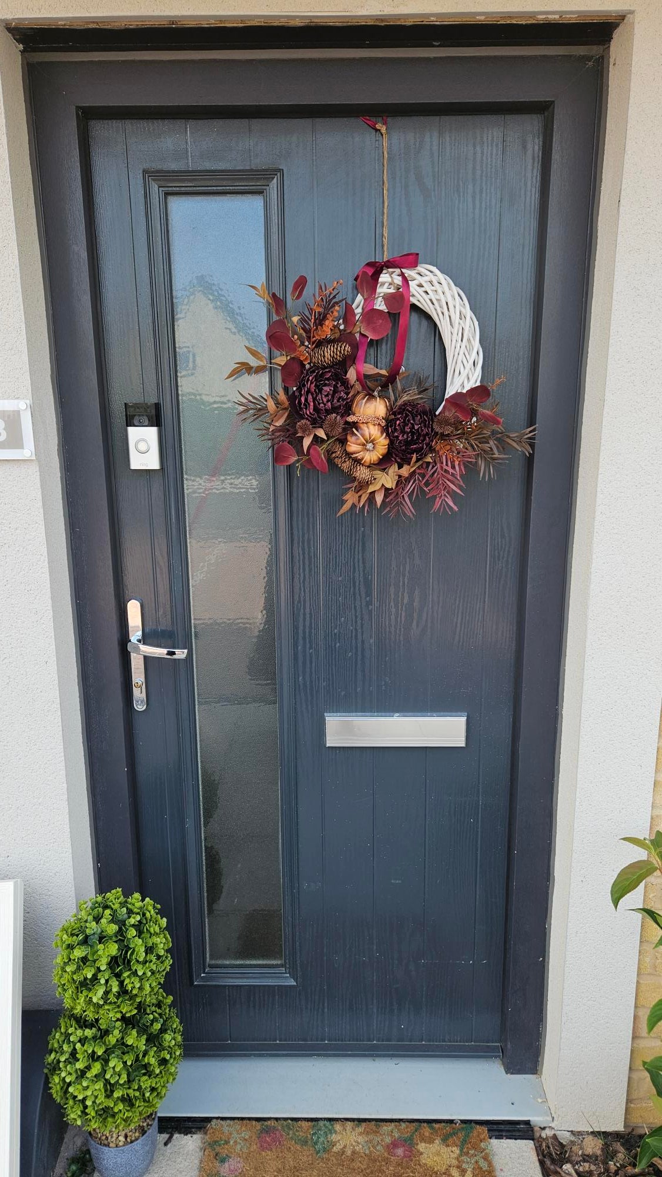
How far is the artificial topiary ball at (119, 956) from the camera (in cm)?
157.6
